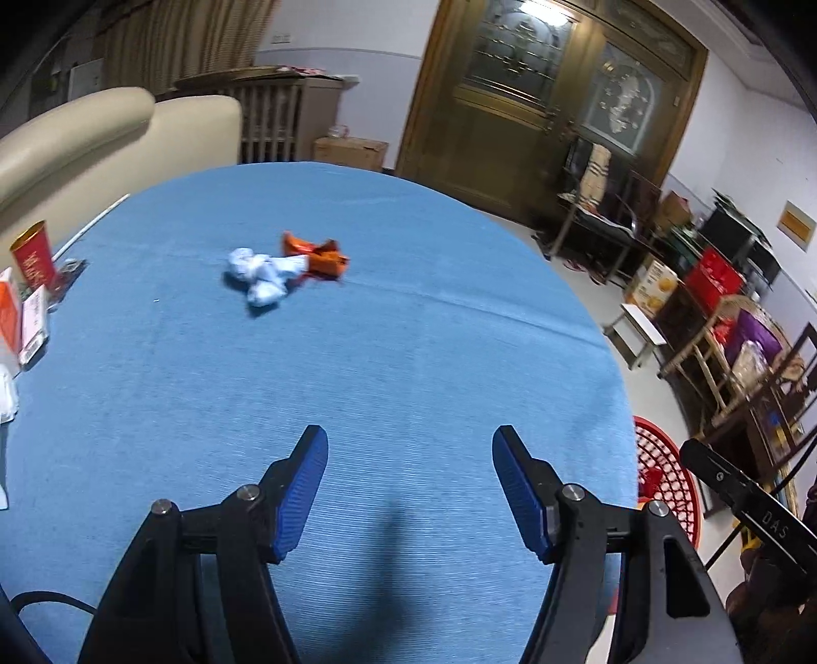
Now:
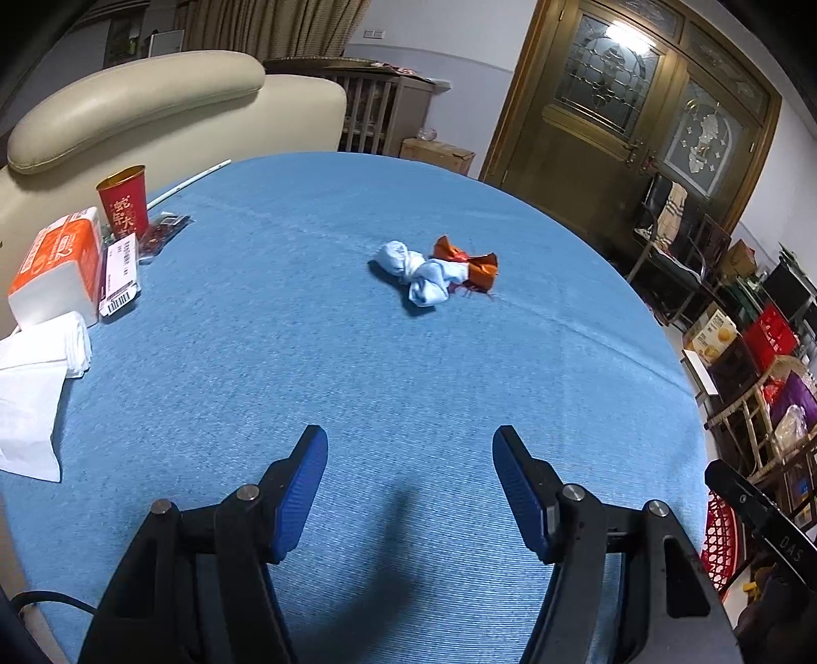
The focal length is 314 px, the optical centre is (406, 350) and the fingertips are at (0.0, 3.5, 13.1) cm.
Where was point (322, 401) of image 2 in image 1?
[169, 408]
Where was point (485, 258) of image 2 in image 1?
[326, 246]
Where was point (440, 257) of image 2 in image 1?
[282, 254]
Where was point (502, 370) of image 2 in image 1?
[340, 353]
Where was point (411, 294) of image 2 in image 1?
[250, 296]
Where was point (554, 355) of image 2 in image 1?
[407, 329]
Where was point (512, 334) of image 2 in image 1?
[358, 316]
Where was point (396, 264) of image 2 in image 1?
[239, 270]
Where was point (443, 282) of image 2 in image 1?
[278, 278]
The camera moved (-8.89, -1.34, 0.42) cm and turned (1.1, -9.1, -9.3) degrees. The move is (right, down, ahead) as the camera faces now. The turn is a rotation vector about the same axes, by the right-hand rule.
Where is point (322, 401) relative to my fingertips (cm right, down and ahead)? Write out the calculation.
Same point in image 1: (169, 408)
Lens distortion: too large to triangulate
Depth ≈ 18.9 cm
Right of the camera ≈ -5.2 cm
Down from the camera ≈ 3.2 cm
Offset = (right, down, depth) - fingertips = (-5.2, 3.2, 18.9) - (0.0, 3.5, 13.1) = (-5.2, -0.3, 5.8) cm
If I closed now, would that point be between the fingertips? no
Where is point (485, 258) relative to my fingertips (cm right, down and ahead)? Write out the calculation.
Same point in image 1: (326, 246)
Lens distortion: too large to triangulate
Depth ≈ 28.2 cm
Right of the camera ≈ 7.4 cm
Down from the camera ≈ -8.6 cm
Offset = (right, down, depth) - fingertips = (7.4, -8.6, 28.2) - (0.0, 3.5, 13.1) = (7.4, -12.1, 15.1) cm
If I closed now, would that point be between the fingertips? no
